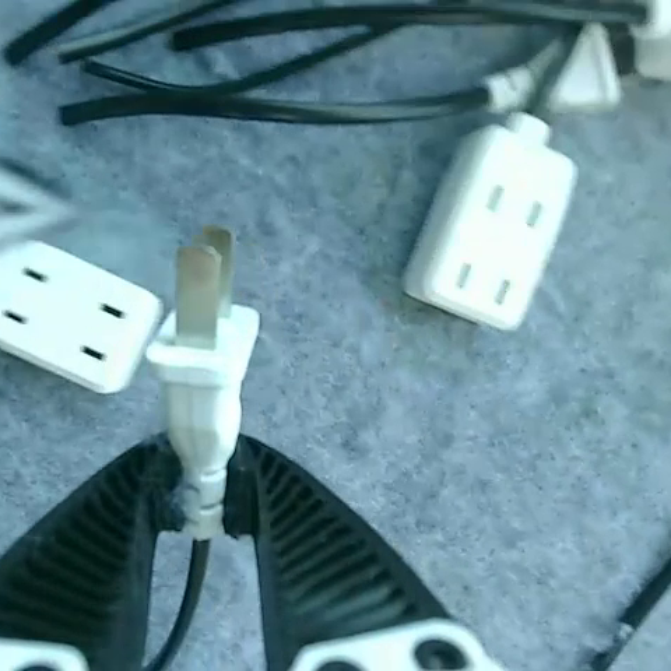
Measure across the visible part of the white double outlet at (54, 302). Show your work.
Real size ≈ 2.9 cm
Opposite edges: (27, 361), (75, 258)
Apparent size = √((75 - 27)² + (361 - 258)²) = 114 px
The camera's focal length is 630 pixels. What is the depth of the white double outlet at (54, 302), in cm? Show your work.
Distance = focal length × real size / apparent size = 630 × 2.9 / 114 = 16.0 cm
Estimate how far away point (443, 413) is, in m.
0.188
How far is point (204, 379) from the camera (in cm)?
10.0
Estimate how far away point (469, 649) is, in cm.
7.5
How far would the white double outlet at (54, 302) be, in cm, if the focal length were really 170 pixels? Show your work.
Distance = focal length × real size / apparent size = 170 × 2.9 / 114 = 4.3 cm
